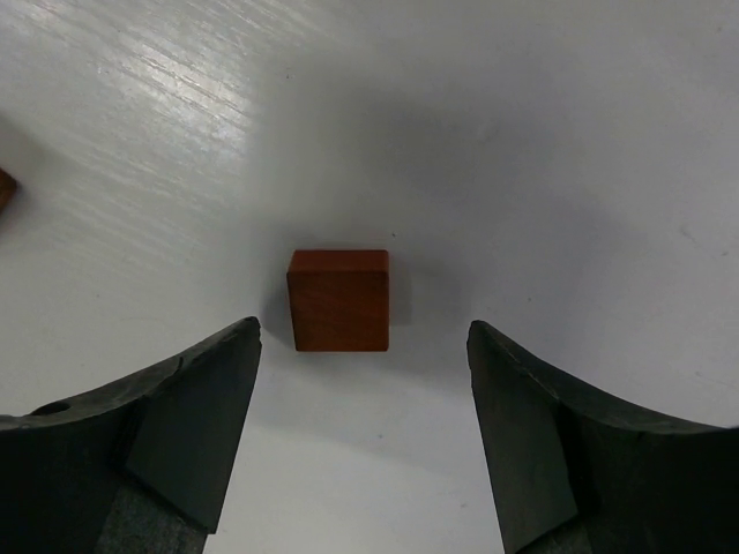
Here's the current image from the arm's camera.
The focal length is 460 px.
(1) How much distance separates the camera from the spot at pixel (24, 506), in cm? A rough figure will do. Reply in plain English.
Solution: From the lens, the spot at pixel (24, 506) is about 6 centimeters away.
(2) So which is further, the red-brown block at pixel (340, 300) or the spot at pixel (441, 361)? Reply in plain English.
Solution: Of the pair the red-brown block at pixel (340, 300) and the spot at pixel (441, 361), the one farther out is the spot at pixel (441, 361).
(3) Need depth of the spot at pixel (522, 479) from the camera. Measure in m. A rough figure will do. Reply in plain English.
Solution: Seen from the camera, the spot at pixel (522, 479) lies at a depth of 0.09 meters.
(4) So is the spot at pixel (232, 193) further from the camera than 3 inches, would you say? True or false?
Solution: true
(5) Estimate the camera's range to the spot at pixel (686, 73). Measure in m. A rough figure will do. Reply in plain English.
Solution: The distance from the camera to the spot at pixel (686, 73) is 0.12 meters.
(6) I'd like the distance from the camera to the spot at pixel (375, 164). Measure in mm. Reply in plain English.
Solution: The estimated depth of the spot at pixel (375, 164) from the camera is 129 millimeters.
